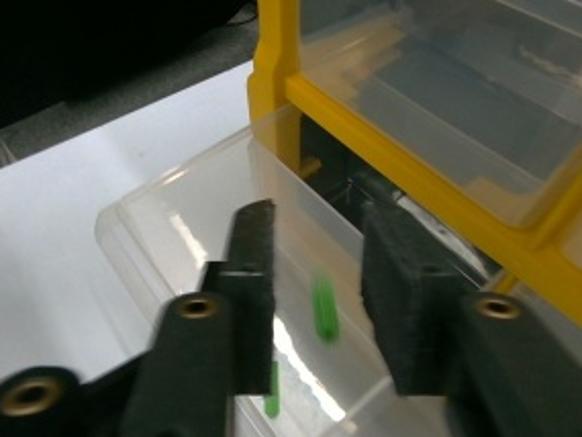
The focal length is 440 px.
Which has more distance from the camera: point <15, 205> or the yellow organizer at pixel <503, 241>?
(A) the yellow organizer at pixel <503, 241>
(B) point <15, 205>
(B)
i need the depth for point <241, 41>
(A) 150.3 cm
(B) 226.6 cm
(A)
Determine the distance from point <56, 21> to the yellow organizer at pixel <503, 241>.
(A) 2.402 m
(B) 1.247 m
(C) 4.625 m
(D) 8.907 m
(B)
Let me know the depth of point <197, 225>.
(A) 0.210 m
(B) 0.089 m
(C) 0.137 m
(A)
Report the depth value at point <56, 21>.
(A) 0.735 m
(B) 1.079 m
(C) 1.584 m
(B)
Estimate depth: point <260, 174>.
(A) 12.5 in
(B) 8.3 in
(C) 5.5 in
(B)
